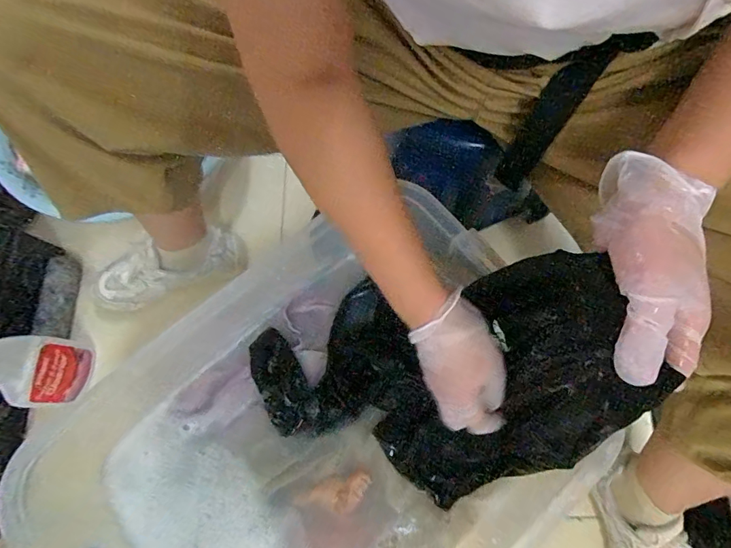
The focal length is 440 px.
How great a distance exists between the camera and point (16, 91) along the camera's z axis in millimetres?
378

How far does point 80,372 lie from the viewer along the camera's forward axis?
68.8 centimetres

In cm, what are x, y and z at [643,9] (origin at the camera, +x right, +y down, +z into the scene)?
(13.4, -12.7, 20.0)

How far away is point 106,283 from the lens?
70.3cm

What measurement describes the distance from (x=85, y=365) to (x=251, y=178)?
1.276 ft

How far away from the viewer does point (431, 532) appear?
0.446m

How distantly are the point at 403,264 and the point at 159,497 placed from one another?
14.14 inches

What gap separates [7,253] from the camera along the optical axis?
2.214 ft

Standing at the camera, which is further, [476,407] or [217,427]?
[217,427]

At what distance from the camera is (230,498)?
46.6 cm

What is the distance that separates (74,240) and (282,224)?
0.341 meters

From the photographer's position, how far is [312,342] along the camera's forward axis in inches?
19.97

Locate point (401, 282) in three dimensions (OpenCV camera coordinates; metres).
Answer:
(0.030, 0.007, 0.353)

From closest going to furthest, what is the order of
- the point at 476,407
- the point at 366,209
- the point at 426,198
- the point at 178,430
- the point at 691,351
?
the point at 691,351 → the point at 366,209 → the point at 476,407 → the point at 426,198 → the point at 178,430

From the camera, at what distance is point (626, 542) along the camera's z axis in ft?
1.744

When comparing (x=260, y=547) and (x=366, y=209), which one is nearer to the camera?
(x=366, y=209)

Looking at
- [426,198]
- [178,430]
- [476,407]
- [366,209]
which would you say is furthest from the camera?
[178,430]

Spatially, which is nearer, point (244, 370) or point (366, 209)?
point (366, 209)

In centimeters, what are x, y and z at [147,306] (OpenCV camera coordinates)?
(-35.9, 5.4, 74.9)

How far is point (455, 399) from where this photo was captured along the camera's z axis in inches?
14.39

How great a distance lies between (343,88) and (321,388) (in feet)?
1.055

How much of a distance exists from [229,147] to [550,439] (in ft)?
1.328

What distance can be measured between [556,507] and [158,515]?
0.387 metres
